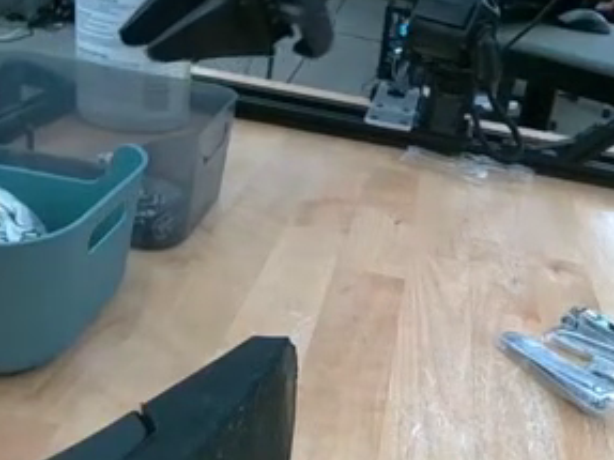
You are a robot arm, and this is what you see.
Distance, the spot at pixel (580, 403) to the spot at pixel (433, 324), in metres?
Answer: 0.103 meters
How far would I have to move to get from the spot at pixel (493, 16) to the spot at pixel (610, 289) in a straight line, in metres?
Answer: 0.326 meters
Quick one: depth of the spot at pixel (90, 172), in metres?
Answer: 0.441 meters
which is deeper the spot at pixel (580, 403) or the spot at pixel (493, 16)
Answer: The spot at pixel (493, 16)
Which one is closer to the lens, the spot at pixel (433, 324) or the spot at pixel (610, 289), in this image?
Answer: The spot at pixel (433, 324)
